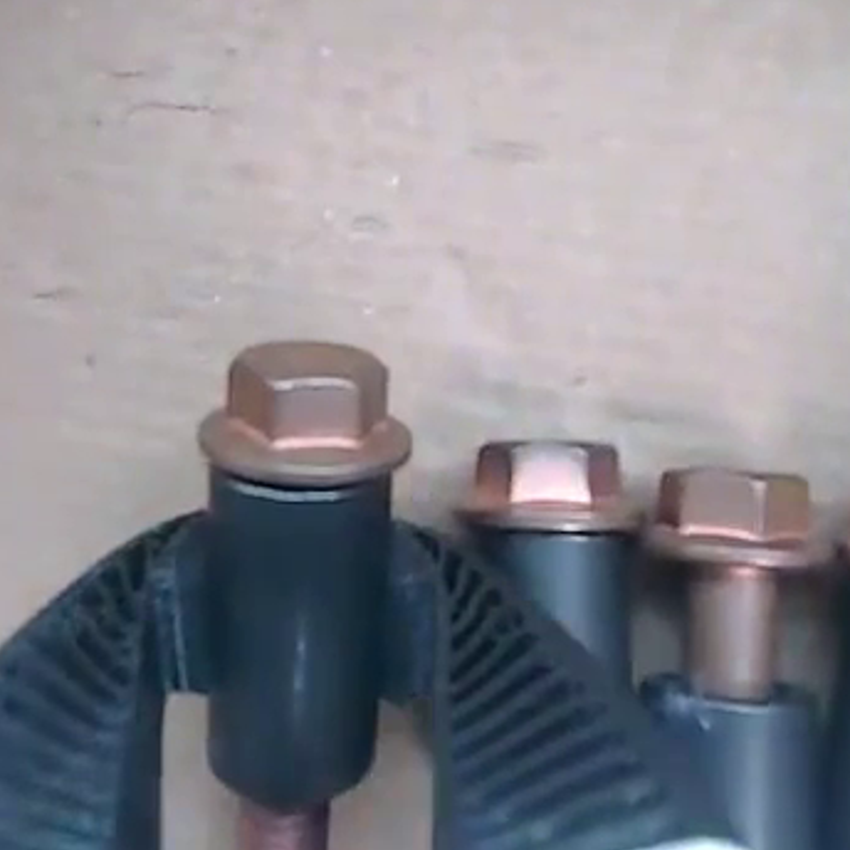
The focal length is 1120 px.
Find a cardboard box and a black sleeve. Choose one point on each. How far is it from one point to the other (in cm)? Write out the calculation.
Cardboard box: at (366, 48), depth: about 16.5 cm
Black sleeve: at (290, 628), depth: about 11.1 cm
Offset across the image: about 7.2 cm
Depth offset = 16.5 - 11.1 = 5.4 cm
Straight-line distance = sqrt(offset across the image^2 + depth offset^2) = sqrt(7.2^2 + 5.4^2) = 9.0 cm
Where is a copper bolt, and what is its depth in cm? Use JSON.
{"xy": [300, 413], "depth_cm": 11.0}
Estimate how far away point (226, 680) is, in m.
0.114
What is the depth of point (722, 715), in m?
0.124
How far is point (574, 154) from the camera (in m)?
0.157
